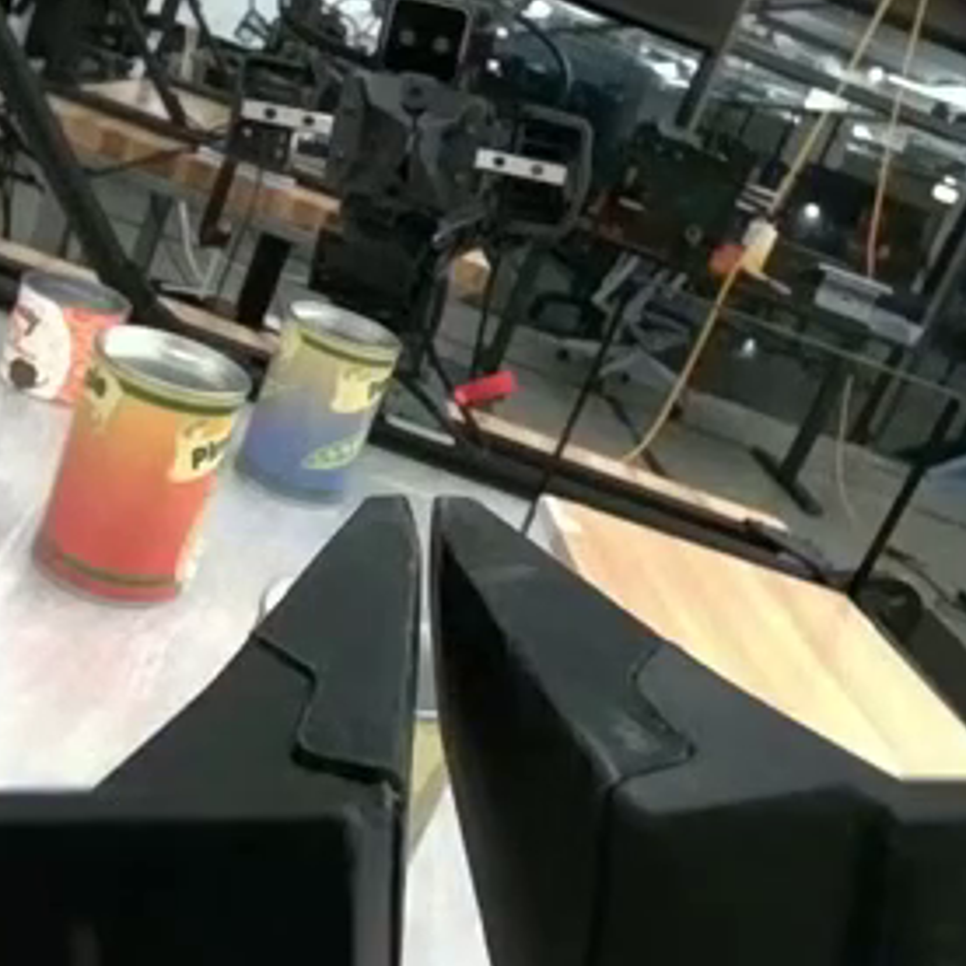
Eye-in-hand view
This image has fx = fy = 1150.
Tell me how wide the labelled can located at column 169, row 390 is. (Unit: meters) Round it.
0.06

